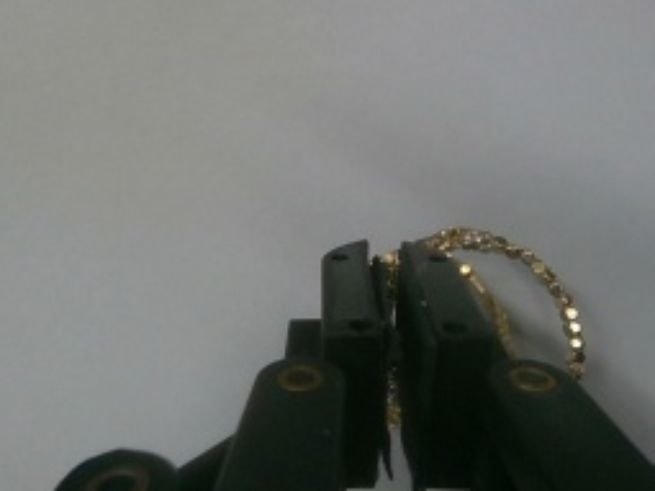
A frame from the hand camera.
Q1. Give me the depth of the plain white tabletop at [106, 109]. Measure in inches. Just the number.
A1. 7.2

